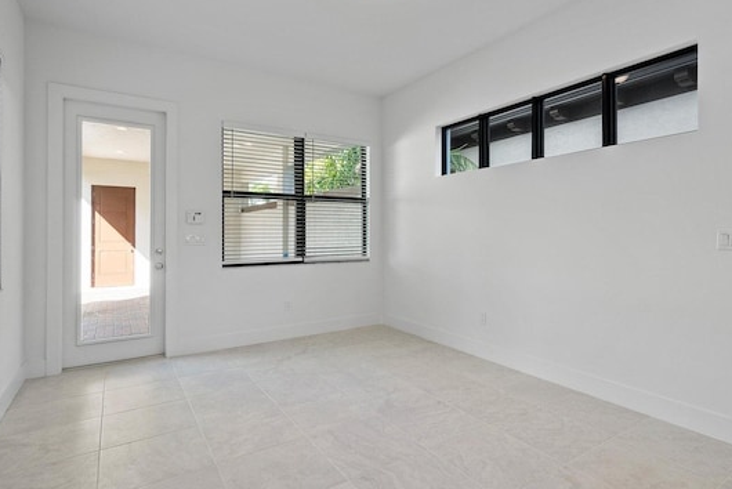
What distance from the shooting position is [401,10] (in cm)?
330

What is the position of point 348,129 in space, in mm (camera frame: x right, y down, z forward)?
(-202, -1395, 5162)

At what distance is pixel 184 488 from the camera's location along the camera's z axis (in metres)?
2.08

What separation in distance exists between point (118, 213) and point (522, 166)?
3621mm

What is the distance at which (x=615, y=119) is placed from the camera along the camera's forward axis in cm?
302

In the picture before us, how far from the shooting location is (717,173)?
241 cm

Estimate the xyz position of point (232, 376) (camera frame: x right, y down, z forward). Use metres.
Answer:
(-1.09, 1.07, 3.61)

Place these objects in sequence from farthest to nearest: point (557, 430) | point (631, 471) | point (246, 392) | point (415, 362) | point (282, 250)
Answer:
point (282, 250) → point (415, 362) → point (246, 392) → point (557, 430) → point (631, 471)

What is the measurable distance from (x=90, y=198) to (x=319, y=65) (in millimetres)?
2467

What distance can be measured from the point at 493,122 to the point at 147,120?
325cm

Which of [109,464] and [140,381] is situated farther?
[140,381]

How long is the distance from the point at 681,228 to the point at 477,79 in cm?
224

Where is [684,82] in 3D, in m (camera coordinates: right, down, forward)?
(2.03, -1.04, 2.64)

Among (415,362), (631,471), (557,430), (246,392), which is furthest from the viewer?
(415,362)

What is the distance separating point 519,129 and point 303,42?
2.10 m

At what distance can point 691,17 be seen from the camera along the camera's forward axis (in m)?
2.50

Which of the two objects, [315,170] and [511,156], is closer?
[511,156]

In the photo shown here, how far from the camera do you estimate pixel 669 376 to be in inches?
105

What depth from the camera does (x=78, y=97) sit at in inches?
146

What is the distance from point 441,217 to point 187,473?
125 inches

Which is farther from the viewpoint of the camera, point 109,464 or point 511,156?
point 511,156

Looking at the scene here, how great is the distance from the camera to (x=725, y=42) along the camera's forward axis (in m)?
2.36

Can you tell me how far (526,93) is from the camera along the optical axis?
3.55 m
